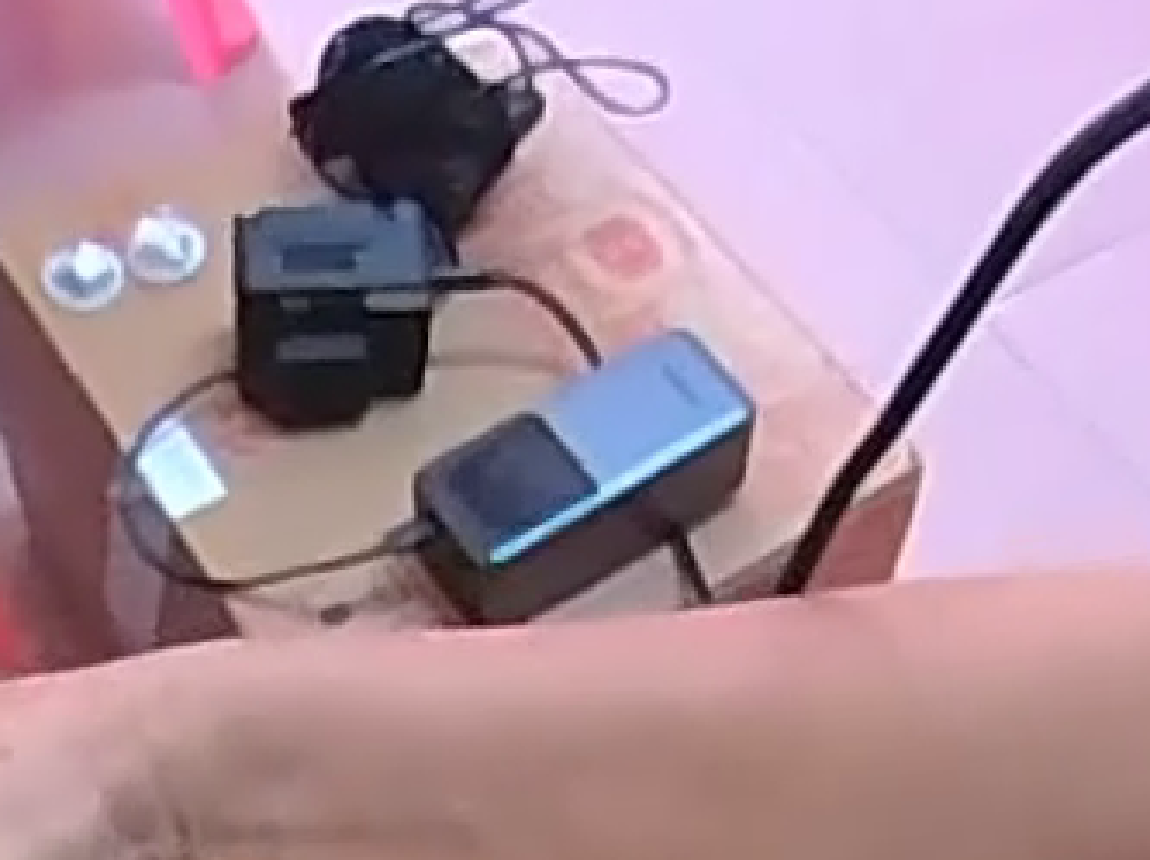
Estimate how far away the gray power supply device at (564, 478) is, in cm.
84.9
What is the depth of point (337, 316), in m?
0.859
